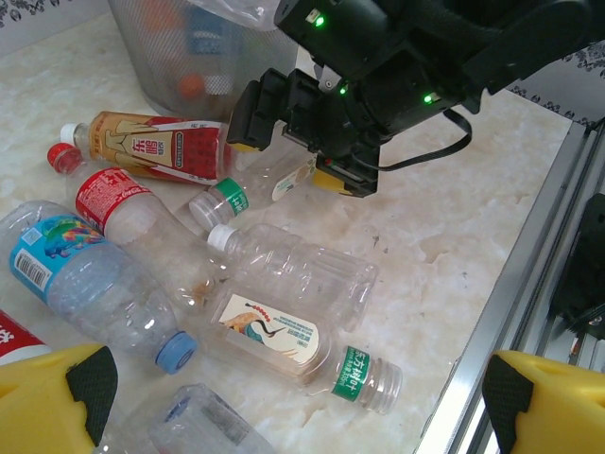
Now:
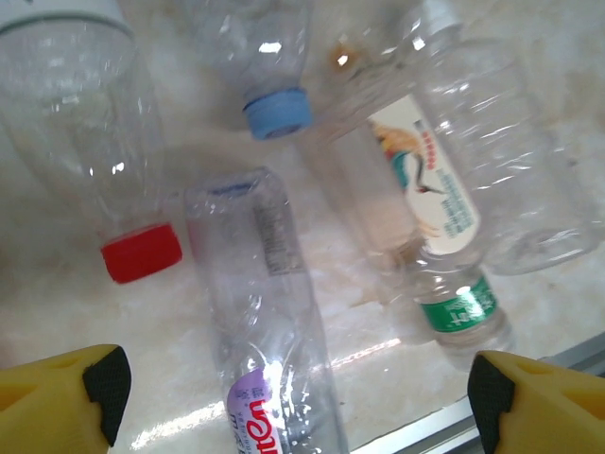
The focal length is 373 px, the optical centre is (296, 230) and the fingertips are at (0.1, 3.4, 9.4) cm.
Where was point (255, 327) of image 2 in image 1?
out of view
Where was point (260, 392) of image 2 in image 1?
out of view
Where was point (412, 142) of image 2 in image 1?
[250, 315]
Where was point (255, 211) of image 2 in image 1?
[203, 411]
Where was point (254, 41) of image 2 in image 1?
[140, 328]
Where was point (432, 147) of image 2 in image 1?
[262, 309]
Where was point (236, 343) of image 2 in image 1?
out of view
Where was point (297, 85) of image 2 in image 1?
[177, 330]
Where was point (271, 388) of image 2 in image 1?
out of view
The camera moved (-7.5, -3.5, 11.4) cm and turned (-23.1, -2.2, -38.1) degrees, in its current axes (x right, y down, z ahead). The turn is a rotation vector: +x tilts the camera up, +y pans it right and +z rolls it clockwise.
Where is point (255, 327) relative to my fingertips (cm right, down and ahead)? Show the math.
In image 1: out of view, so can't triangulate
Depth ~ 17.9 cm
Right of the camera = (x - centre x) * depth / focal length = (255 - 296) * 17.9 / 373 = -2.0 cm
Down from the camera = (y - centre y) * depth / focal length = (327 - 230) * 17.9 / 373 = 4.7 cm
From the fingertips = (right, down, depth) - fingertips = (-2.0, 4.7, 17.9) - (0.1, 3.4, 9.4) = (-2.1, 1.3, 8.5) cm
Between the fingers? no
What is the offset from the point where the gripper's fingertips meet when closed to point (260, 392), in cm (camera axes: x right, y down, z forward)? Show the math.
In image 1: out of view, so can't triangulate
Depth ~ 16.0 cm
Right of the camera = (x - centre x) * depth / focal length = (260 - 296) * 16.0 / 373 = -1.5 cm
Down from the camera = (y - centre y) * depth / focal length = (392 - 230) * 16.0 / 373 = 6.9 cm
From the fingertips = (right, down, depth) - fingertips = (-1.5, 6.9, 16.0) - (0.1, 3.4, 9.4) = (-1.6, 3.5, 6.6) cm
Between the fingers? no
